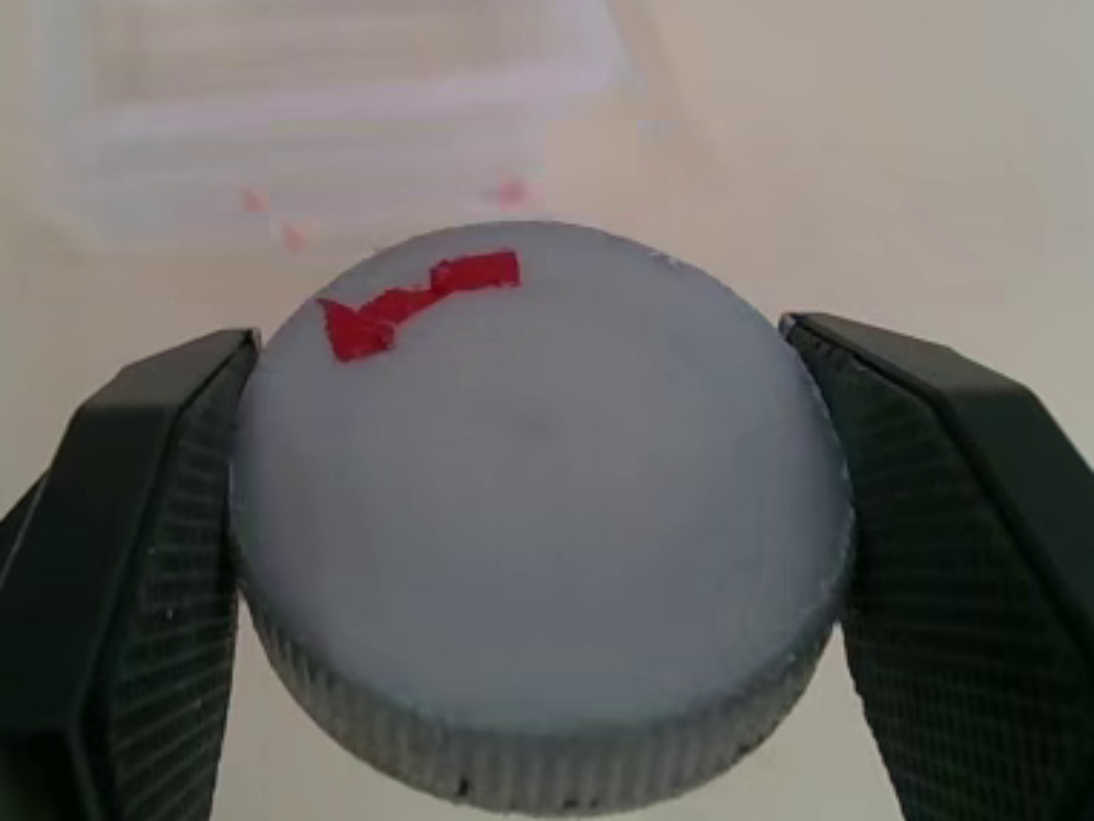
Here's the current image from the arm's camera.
Question: More than 2 cm wide: is that true of the lid at (541,506)?
Answer: yes

